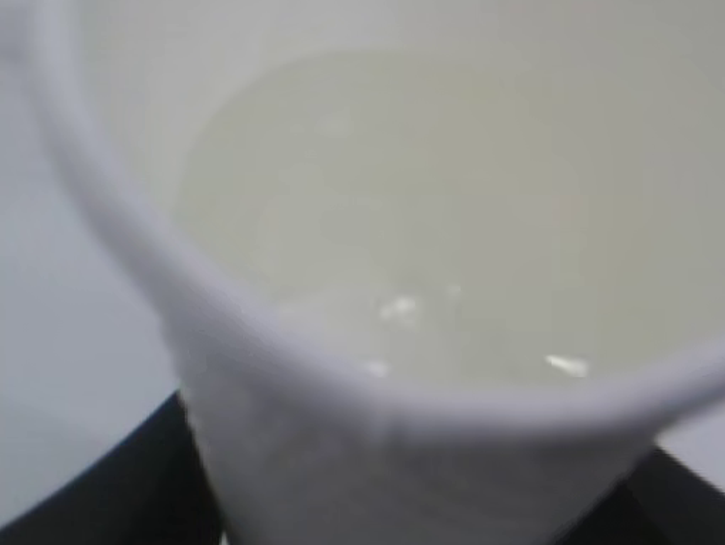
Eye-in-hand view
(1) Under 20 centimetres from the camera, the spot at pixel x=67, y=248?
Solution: no
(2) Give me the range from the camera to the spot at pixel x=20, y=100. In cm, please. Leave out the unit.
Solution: 34.2
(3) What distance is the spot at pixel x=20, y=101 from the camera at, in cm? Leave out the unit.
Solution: 34.1
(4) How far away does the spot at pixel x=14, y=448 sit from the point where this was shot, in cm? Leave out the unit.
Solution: 21.6
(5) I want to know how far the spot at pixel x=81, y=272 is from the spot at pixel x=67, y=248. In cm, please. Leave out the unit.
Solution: 1.5
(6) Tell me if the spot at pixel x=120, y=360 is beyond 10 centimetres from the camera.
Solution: yes
